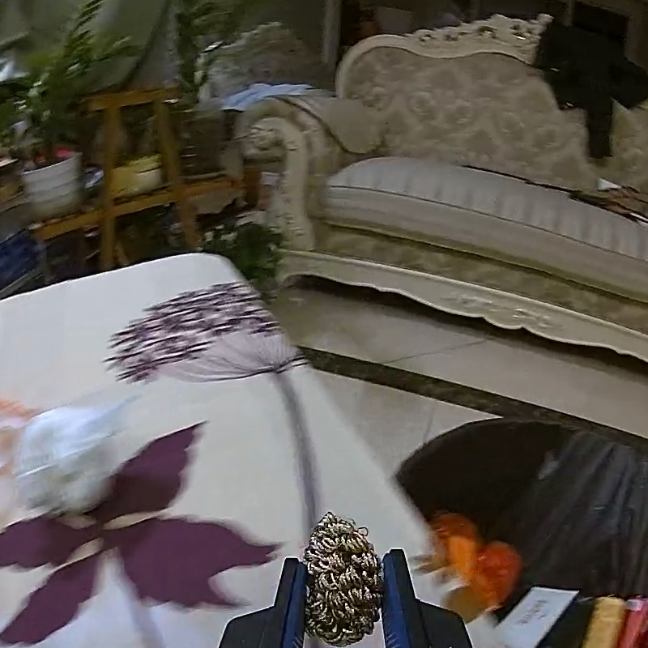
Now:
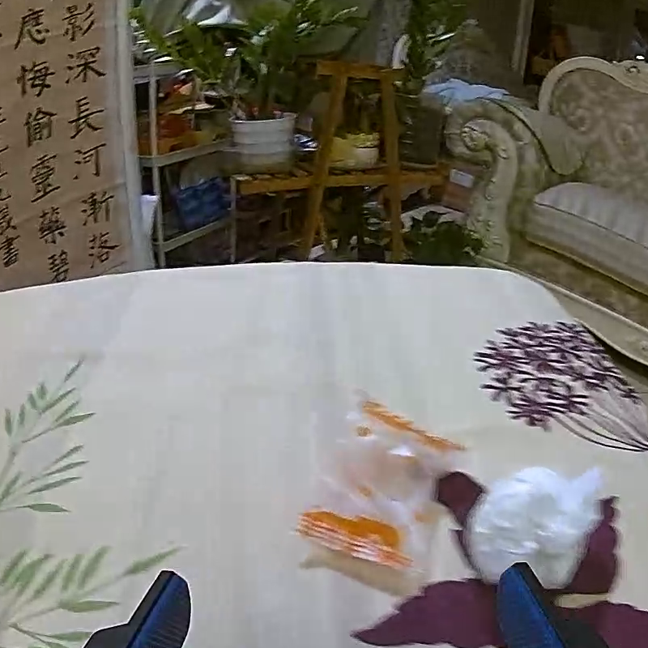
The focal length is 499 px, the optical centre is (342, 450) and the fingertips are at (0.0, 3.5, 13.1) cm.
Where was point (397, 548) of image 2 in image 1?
out of view
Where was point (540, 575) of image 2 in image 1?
[62, 497]
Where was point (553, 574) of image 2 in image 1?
[67, 496]
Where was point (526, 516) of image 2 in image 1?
[36, 449]
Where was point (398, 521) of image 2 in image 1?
out of view
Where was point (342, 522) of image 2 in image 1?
out of view
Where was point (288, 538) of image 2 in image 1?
out of view
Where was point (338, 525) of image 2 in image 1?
out of view
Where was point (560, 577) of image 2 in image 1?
[75, 497]
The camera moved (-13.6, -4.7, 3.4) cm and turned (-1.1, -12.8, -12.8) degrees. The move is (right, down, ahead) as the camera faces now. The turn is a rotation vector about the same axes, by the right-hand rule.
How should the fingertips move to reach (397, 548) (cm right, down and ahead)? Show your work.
In image 1: out of view, so can't triangulate
Depth ≈ 17.2 cm
Right of the camera = (x - centre x) × depth / focal length = (397 - 342) × 17.2 / 499 = 1.9 cm
Down from the camera = (y - centre y) × depth / focal length = (548 - 450) × 17.2 / 499 = 3.4 cm
From the fingertips = (right, down, depth) - fingertips = (1.9, 3.4, 17.2) - (0.0, 3.5, 13.1) = (1.9, -0.1, 4.1) cm
Between the fingers? no
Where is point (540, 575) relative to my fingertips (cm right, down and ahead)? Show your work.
In image 1: (62, 497)
Lens distortion: too large to triangulate
Depth ≈ 15.5 cm
Right of the camera ≈ 6.7 cm
Down from the camera ≈ 4.2 cm
From the fingertips = (right, down, depth) - fingertips = (6.7, 4.2, 15.5) - (0.0, 3.5, 13.1) = (6.7, 0.7, 2.4) cm
Between the fingers? no
